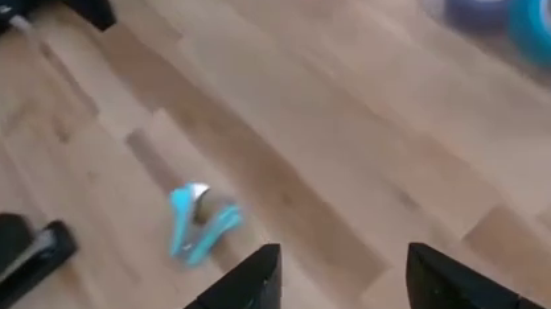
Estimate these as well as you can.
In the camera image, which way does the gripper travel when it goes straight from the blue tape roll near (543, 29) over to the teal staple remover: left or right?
Left
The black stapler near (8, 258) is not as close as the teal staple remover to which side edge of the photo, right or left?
Right
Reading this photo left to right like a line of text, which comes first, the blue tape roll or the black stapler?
The black stapler
